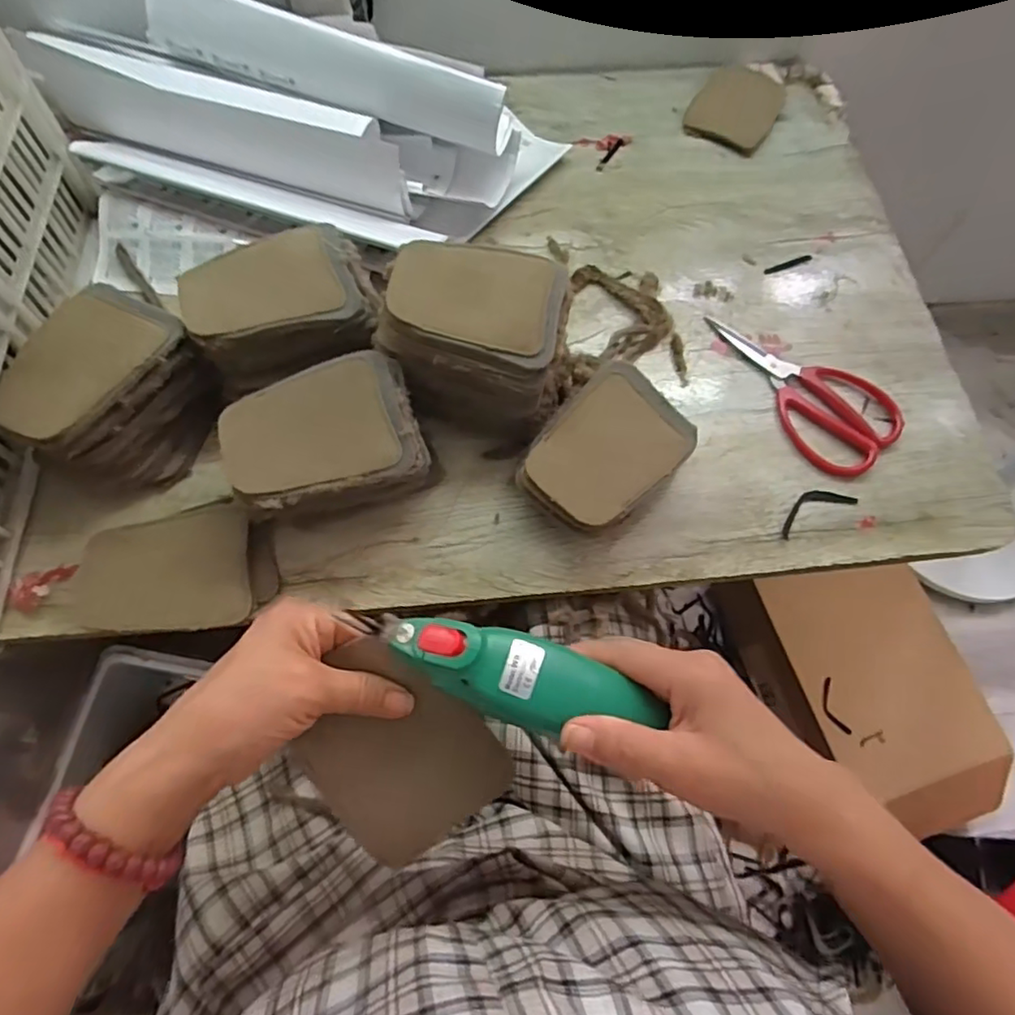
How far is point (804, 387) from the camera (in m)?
0.545
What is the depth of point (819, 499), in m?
0.504
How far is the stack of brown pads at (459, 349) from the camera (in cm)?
48.4
